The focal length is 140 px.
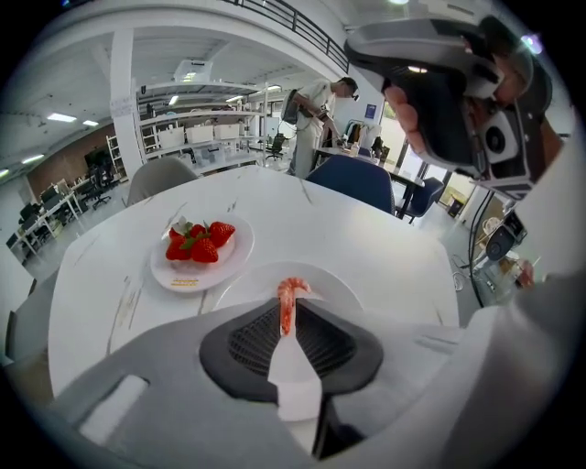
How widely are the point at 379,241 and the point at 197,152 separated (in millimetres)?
2551

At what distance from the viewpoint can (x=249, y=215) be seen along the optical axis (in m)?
0.27

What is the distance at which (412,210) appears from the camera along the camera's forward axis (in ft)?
3.61

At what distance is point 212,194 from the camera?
1.054ft

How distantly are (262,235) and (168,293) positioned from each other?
0.16 m

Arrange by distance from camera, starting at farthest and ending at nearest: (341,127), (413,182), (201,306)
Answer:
(341,127) > (413,182) > (201,306)

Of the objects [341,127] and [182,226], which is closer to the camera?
[182,226]

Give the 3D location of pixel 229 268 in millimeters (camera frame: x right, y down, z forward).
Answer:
(-78, 46, 163)

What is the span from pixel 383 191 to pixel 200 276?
650mm

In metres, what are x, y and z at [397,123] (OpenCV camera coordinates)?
(3.185, -3.276, 2.846)

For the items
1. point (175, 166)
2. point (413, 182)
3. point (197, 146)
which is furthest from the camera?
point (197, 146)

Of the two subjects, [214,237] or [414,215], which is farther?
[414,215]

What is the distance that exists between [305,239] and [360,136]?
15.229 feet

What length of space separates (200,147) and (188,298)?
229.1cm

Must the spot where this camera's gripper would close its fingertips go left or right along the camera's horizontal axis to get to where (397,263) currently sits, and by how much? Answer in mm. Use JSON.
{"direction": "right", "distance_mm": 172}

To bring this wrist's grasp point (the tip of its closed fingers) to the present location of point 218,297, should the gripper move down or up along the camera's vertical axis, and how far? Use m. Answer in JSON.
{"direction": "down", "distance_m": 0.022}

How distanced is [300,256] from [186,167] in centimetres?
70.0

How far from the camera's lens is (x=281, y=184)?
1.276ft

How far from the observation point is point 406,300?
0.15 meters

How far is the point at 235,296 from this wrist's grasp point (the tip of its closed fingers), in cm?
7.6

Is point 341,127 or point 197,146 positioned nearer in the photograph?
point 197,146

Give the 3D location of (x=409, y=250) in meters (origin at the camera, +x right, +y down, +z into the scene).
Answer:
(0.232, 0.035, 0.220)

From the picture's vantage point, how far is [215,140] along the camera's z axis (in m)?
1.58

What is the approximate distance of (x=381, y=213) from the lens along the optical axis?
31.3 centimetres

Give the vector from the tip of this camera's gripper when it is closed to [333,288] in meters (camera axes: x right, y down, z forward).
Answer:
(0.042, 0.012, 0.042)

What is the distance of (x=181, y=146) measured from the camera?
128.6cm

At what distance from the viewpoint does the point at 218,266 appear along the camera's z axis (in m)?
0.17
